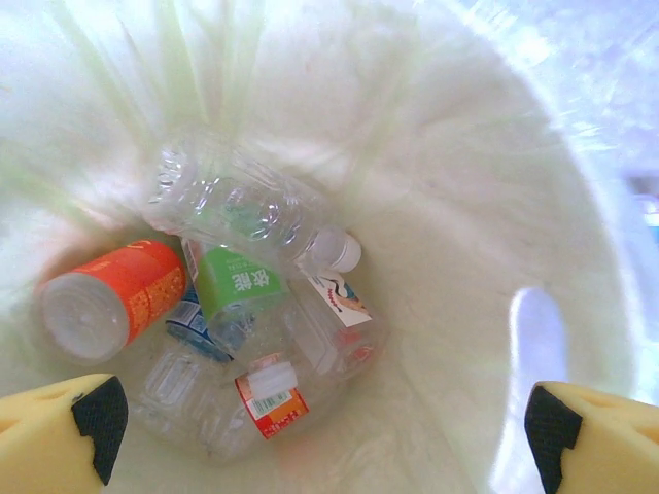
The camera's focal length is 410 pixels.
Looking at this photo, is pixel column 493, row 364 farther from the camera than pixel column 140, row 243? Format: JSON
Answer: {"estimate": false}
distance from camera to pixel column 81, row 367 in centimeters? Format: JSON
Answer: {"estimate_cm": 26.9}
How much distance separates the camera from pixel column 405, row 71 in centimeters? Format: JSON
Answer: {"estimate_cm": 14.5}
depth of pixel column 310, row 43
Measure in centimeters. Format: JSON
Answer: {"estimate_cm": 16.4}
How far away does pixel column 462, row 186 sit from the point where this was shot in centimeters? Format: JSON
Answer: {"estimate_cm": 15.9}
